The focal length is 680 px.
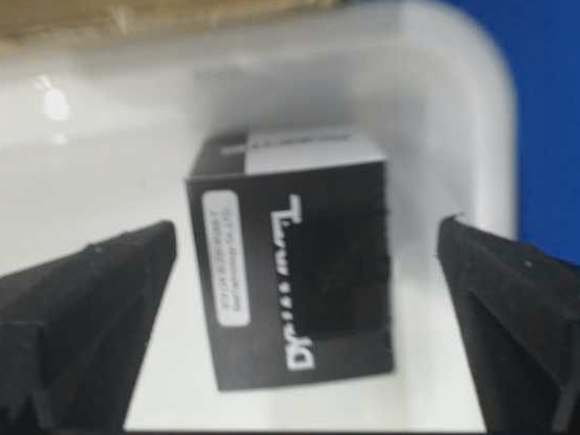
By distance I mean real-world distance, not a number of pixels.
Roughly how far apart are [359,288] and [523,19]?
9.9 cm

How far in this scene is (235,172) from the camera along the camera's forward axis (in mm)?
160

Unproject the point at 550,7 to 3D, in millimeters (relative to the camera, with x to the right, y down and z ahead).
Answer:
(77, -62, 200)

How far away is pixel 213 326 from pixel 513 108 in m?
0.116

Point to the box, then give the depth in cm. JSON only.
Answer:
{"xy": [294, 265], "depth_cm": 16.3}

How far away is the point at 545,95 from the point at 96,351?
0.514 feet

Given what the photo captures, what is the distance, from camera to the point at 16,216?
8.49 inches

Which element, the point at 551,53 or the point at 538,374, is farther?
the point at 551,53

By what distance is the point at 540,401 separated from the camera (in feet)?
0.385

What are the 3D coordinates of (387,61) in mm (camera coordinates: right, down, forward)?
(28, -45, 196)

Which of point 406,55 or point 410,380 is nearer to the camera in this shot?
point 406,55

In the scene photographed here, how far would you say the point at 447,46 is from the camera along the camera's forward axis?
0.581 ft

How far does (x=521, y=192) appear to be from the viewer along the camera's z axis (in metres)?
0.219

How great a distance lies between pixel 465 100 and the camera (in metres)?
0.187

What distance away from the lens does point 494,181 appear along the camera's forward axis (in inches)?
7.55

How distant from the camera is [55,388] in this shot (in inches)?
3.88

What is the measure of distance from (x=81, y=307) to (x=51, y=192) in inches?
4.83

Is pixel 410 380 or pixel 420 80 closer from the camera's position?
pixel 420 80
